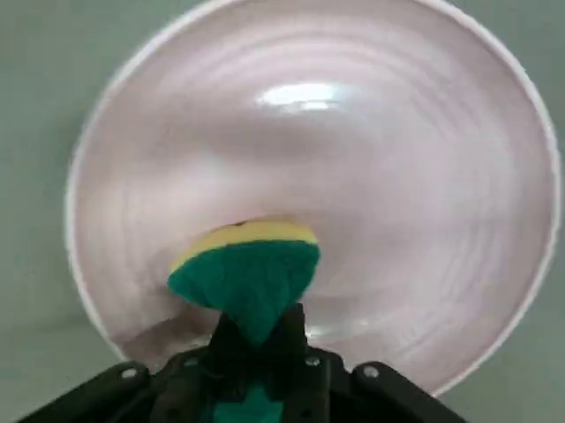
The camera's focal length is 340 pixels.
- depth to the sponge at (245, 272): 5.2 inches.
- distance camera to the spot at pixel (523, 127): 5.2 inches.
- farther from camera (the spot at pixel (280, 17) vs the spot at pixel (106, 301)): The spot at pixel (106, 301).
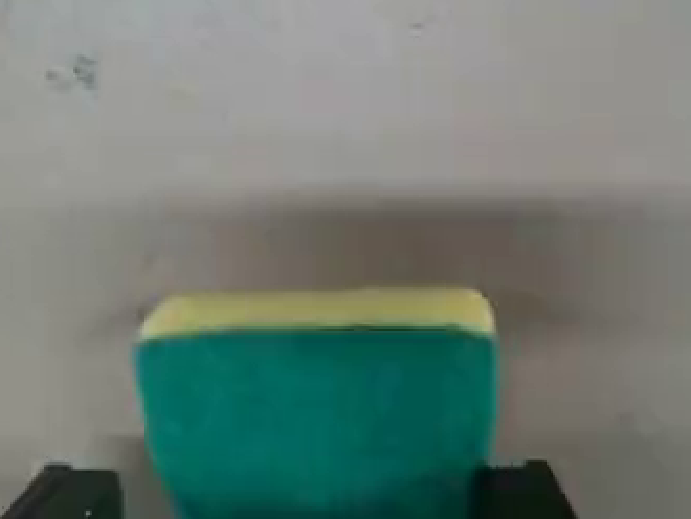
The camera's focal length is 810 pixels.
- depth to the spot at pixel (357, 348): 5.7 inches.
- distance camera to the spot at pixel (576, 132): 6.5 inches.
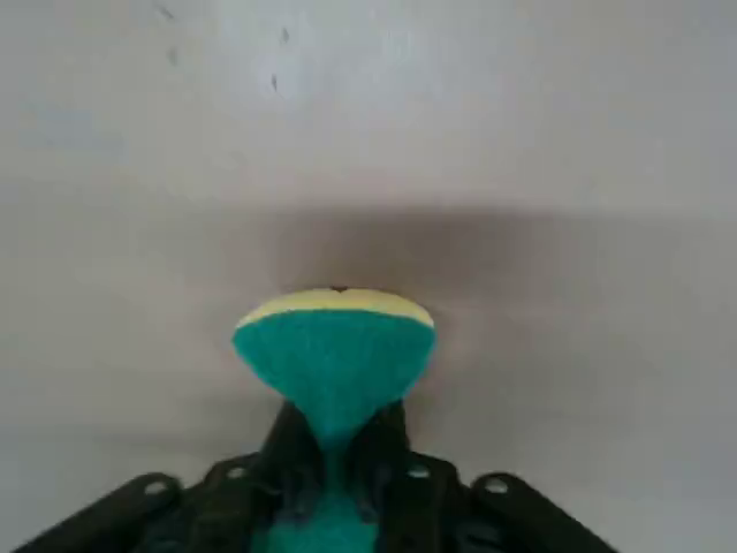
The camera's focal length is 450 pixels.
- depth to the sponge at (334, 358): 5.1 inches.
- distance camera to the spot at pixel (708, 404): 6.5 inches.
